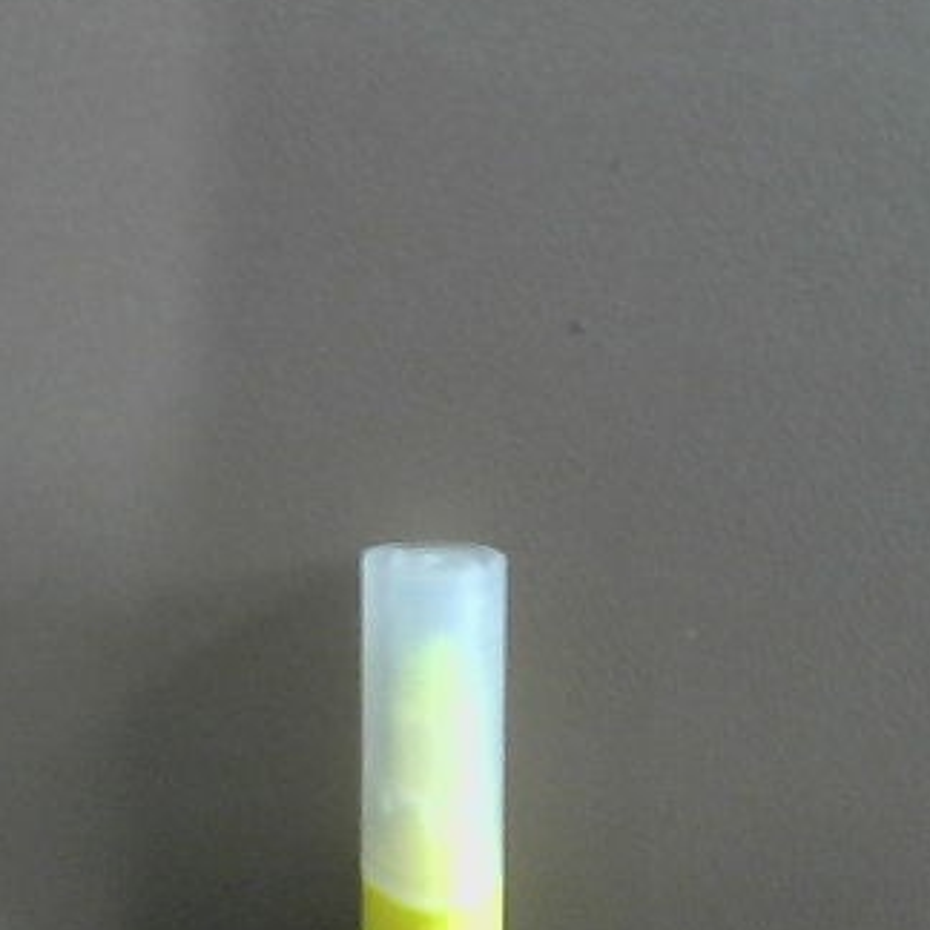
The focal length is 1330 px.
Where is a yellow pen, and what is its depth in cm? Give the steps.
Position in the image: (434, 598)
Edge pixels: (363, 789), (500, 789)
Apparent size = 500 - 363 = 137 px
Real size ~ 1.4 cm
Depth = focal length * real size / apparent size = 1330 * 1.4 / 137 = 13.6 cm
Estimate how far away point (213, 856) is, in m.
0.16
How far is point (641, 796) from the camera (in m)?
0.15
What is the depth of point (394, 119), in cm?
15.2
